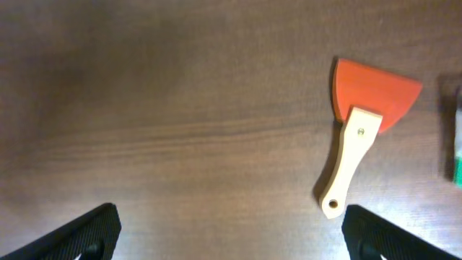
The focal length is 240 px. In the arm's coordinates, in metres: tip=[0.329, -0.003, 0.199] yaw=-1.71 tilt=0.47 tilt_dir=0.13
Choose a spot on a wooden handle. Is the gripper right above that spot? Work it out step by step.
Wooden handle: pixel (359, 129)
Spot straight below the gripper: (251, 160)
Gap right in the picture: about 0.125 m
Gap up in the picture: about 0.041 m
Picture right, in the arm's axes = (cos(yaw), sin(yaw)) = (cos(-1.71), sin(-1.71)) = (-0.139, -0.990)
Picture up, in the arm's axes = (-sin(yaw), cos(yaw)) = (0.990, -0.139)
Move = gap right * picture right + gap up * picture up = 0.125 * (-0.139, -0.990) + 0.041 * (0.990, -0.139) = (0.023, -0.129) m
New position = tip + move = (0.329, -0.003) + (0.023, -0.129) = (0.352, -0.132) m
Length of the move = sqrt(0.023^2 + (-0.129)^2) = 0.131 m
Lined up (within 0.02 m)? 0.131 >= 0.02, so no
